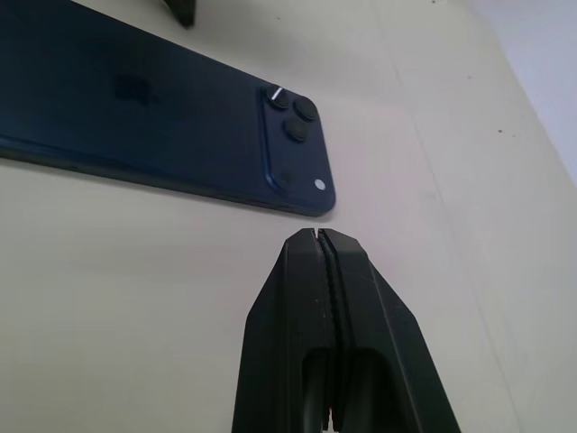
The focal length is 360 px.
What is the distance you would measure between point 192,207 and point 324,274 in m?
0.08

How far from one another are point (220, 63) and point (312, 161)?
6.8 centimetres

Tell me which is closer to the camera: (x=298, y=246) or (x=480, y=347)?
(x=298, y=246)

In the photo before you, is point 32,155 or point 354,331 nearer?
point 354,331

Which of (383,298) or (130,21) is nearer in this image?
(383,298)

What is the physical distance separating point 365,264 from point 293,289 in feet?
0.05

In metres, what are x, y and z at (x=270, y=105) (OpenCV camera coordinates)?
(-0.007, -0.058, 0.189)

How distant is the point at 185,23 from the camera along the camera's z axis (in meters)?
0.19

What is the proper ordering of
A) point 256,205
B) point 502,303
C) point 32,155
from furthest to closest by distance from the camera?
point 502,303
point 256,205
point 32,155

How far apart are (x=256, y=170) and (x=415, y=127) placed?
16.3 cm

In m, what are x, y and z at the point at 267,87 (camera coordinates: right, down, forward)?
(-0.009, -0.070, 0.193)

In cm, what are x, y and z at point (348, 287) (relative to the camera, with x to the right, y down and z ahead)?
(1.2, 1.3, 6.7)

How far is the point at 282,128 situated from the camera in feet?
0.61

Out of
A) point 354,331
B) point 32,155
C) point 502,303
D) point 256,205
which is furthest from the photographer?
point 502,303

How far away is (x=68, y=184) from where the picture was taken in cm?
12.0

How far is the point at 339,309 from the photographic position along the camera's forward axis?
0.06 metres

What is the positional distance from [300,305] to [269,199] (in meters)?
0.10

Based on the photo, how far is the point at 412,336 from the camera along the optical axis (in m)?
0.06

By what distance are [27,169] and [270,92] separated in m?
0.12

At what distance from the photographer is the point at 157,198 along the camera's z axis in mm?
136

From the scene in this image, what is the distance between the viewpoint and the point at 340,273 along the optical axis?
0.07 meters

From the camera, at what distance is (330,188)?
0.612 ft

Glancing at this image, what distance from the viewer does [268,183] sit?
166mm
